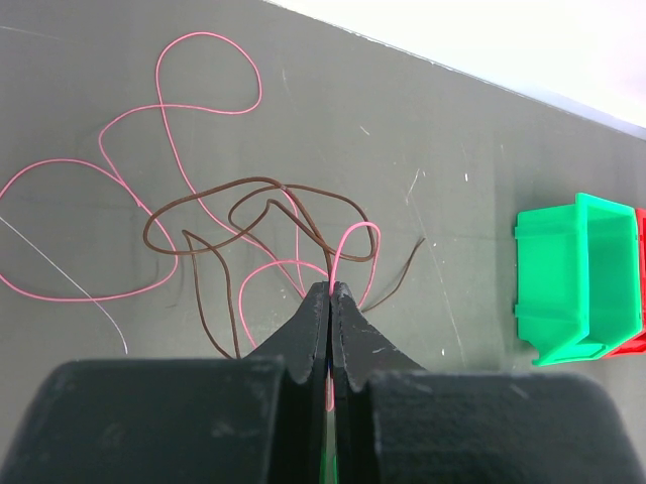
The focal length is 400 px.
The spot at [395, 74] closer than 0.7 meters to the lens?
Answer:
yes
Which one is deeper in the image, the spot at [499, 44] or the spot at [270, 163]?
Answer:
the spot at [499, 44]
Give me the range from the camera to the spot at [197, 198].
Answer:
0.283 meters
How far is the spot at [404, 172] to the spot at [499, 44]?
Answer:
0.209 meters
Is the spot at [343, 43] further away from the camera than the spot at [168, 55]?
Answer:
yes
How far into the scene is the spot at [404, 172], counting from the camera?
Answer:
0.383 meters
